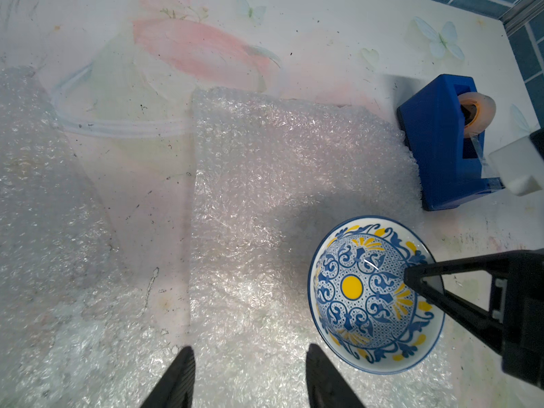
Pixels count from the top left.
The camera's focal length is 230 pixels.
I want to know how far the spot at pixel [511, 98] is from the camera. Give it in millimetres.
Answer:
505 mm.
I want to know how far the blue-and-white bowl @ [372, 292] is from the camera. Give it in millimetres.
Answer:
237 mm.
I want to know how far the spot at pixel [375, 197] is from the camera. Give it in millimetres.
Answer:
308 mm.
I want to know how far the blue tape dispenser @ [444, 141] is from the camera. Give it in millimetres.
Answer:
312 mm.
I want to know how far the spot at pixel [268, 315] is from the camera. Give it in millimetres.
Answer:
224 mm.
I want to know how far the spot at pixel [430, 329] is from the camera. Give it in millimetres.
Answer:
206 mm.
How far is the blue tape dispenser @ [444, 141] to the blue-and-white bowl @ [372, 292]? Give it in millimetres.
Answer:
207 mm.
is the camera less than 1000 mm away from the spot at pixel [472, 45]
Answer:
Yes.
